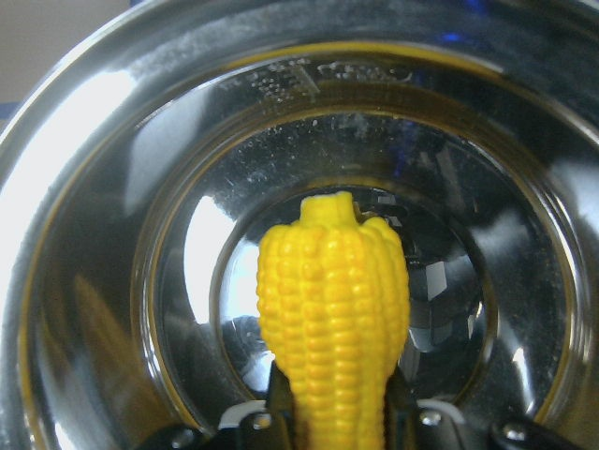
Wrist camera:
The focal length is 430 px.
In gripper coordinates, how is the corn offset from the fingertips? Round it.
Left 0 cm, then up 4 cm, then back 3 cm
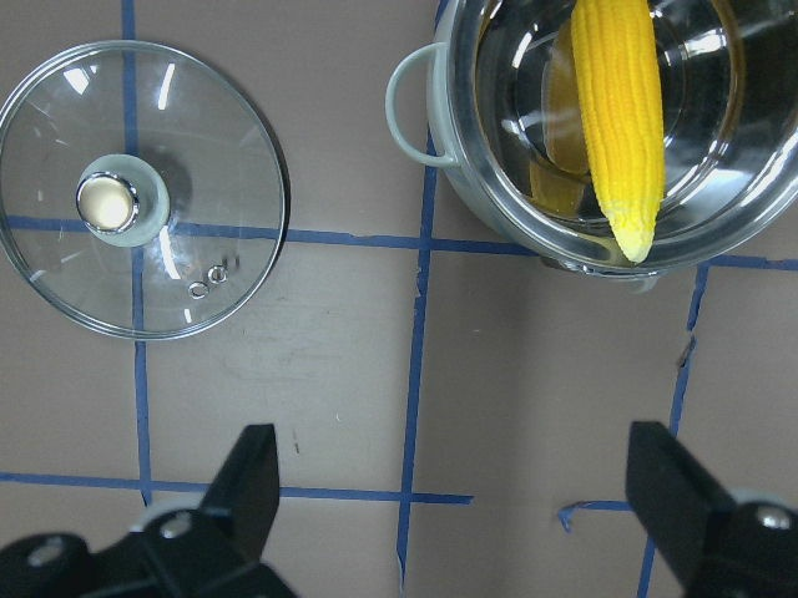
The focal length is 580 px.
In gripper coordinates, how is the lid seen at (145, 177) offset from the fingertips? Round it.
Left 21 cm, then up 7 cm, then forward 29 cm
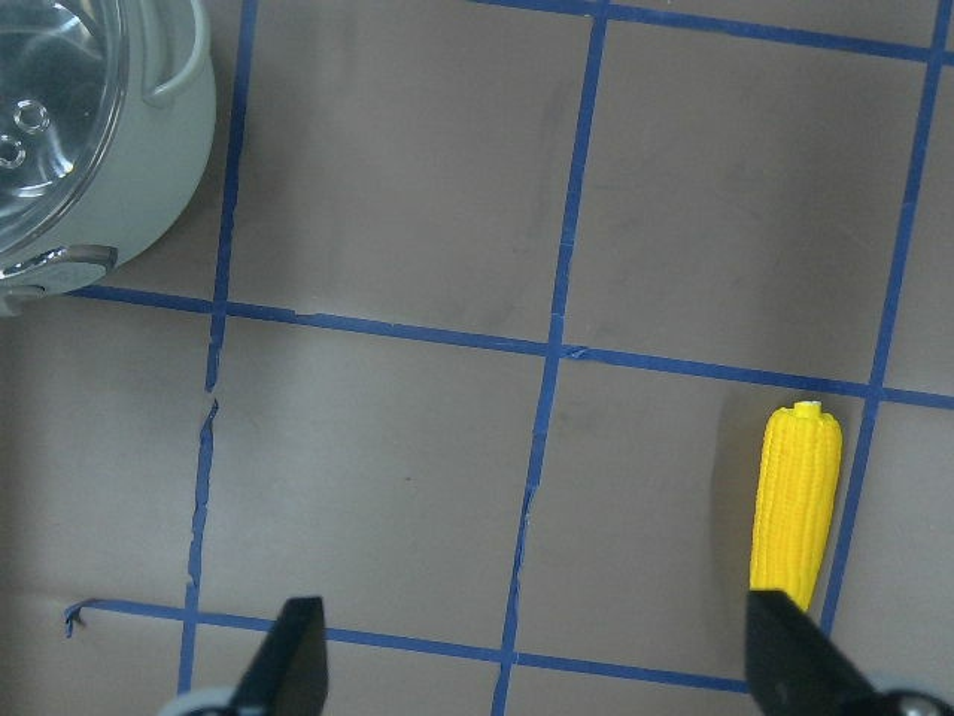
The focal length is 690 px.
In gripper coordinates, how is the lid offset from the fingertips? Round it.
Left 26 cm, then up 22 cm, then forward 27 cm
